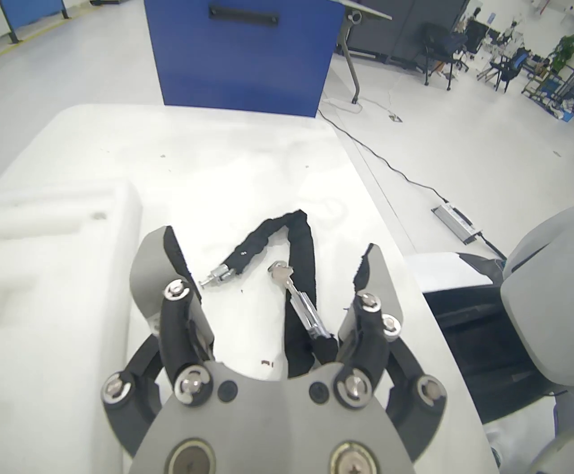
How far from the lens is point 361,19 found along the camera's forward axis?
1.64 m

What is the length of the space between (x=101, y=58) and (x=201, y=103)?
105.78 inches

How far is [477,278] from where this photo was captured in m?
0.62

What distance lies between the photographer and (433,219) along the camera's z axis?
4.356ft

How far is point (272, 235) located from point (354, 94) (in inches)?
109.65

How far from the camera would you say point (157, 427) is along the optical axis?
50 mm

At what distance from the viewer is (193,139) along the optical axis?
405 millimetres

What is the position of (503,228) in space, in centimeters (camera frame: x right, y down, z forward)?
(161.6, -8.5, 140.6)

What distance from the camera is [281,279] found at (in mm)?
244

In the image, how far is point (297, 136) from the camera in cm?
46.3

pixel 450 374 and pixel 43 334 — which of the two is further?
pixel 450 374

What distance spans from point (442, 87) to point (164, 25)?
4.49 meters

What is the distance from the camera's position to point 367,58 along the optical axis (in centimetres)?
334.3

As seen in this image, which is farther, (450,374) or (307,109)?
(307,109)

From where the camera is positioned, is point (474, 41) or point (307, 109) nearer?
point (307, 109)

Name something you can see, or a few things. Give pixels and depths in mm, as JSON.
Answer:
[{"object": "black fabric sleeve", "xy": [300, 242], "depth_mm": 273}, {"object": "metal lock cylinder", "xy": [307, 314], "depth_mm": 201}, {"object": "silver key", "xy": [281, 271], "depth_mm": 247}, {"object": "metal pin", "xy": [217, 274], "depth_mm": 239}, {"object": "blue box", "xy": [241, 53], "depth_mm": 454}]

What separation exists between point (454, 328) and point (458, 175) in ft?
5.64

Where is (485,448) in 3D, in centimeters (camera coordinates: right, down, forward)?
(20.4, 20.0, 17.4)
